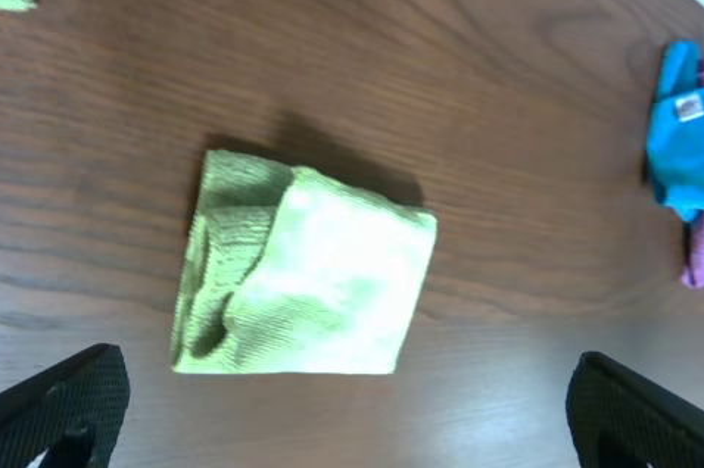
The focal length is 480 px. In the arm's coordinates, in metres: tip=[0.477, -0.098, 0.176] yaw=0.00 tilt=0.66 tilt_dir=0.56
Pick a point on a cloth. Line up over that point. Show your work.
Cloth: pixel (308, 253)
Going straight down, the gripper lands at: (146, 229)
Offset right in the image ~ 0.072 m
Offset up in the image ~ -0.013 m
Image right, in the arm's axes = (cos(yaw), sin(yaw)) = (cos(0.00), sin(0.00)) = (1.000, 0.000)
Image up, in the arm's axes = (-sin(yaw), cos(yaw)) = (0.000, 1.000)
Move = offset right * image right + offset up * image up = 0.072 * (1.000, 0.000) + (-0.013) * (0.000, 1.000) = (0.072, -0.013) m
New position = tip + move = (0.477, -0.098) + (0.072, -0.013) = (0.549, -0.111) m
Distance to move = sqrt(0.072**2 + (-0.013)**2) = 0.073 m
Lined up already (within 0.02 m)? 0.073 >= 0.02, so no
